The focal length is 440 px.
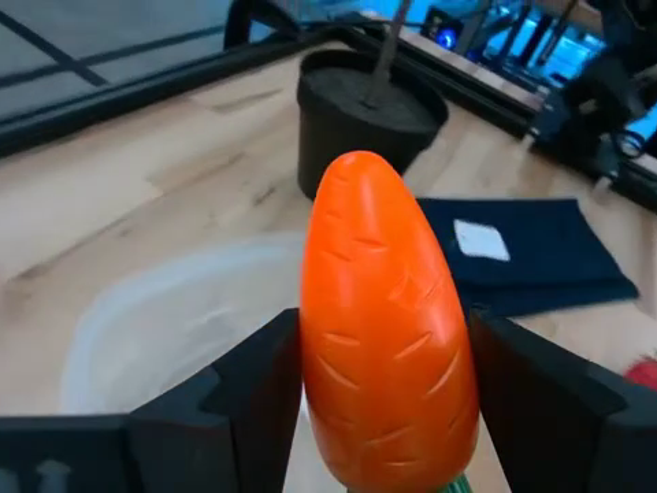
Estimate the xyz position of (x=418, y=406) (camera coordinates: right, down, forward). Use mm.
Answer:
(17, 30, 81)

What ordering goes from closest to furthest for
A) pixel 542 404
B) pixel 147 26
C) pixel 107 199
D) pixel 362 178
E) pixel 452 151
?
pixel 542 404 < pixel 362 178 < pixel 107 199 < pixel 452 151 < pixel 147 26

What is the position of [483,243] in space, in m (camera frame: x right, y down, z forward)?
(0.138, -0.003, 0.390)

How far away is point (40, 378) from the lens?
227mm

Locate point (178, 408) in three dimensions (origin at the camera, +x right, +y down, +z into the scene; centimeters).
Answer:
(-2.1, 2.2, 6.1)

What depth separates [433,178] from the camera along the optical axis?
0.459 metres

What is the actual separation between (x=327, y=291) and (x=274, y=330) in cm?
1.5

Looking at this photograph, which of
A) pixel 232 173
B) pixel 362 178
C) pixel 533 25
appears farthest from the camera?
pixel 533 25

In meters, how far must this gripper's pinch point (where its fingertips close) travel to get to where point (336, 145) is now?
0.233

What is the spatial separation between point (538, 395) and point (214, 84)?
1.539ft

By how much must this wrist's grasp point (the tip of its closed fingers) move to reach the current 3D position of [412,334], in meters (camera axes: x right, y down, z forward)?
(0.002, -0.004, -0.027)

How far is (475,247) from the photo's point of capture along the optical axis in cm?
38.2

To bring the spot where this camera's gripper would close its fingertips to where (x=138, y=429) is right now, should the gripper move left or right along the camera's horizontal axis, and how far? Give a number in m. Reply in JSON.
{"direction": "left", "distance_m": 0.030}

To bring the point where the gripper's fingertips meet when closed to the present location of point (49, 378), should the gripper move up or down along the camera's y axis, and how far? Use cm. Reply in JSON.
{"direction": "down", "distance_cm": 4.7}

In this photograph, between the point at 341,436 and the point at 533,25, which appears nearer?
the point at 341,436

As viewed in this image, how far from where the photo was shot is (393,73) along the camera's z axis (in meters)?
0.387

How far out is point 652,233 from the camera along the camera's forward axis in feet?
1.681

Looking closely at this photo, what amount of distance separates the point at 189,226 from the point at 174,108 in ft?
0.507

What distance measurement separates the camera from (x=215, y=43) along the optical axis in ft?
7.956

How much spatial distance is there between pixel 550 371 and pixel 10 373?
253 millimetres

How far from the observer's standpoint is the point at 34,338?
0.786ft

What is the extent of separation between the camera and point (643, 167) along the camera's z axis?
588mm

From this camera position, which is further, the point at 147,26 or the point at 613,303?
the point at 147,26

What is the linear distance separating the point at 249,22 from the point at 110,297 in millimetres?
472

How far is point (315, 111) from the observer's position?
0.315 meters

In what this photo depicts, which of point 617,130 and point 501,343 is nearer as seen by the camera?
point 501,343

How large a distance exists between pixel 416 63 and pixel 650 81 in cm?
32.4
